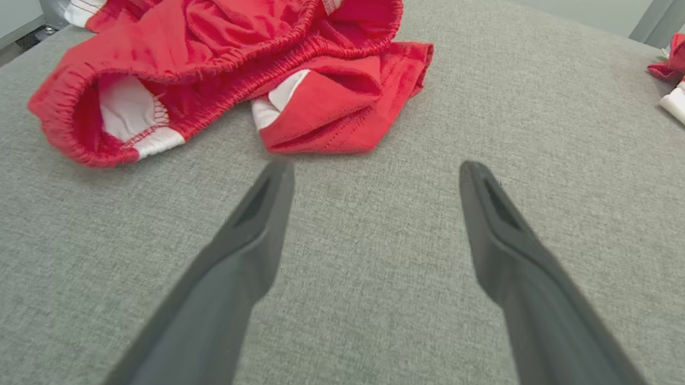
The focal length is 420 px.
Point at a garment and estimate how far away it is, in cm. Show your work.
Location: (262, 26)
Opposite edges: (59, 64), (415, 42)
Span in pixels = √((415 - 59)² + (64 - 42)²) = 357 px
Physical span ≈ 17.7 cm
Depth = focal length × physical span / span in pixels = 420 × 17.7 / 357 = 20.8 cm
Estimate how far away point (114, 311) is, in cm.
14.5
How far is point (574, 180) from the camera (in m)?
0.225
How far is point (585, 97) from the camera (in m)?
0.287
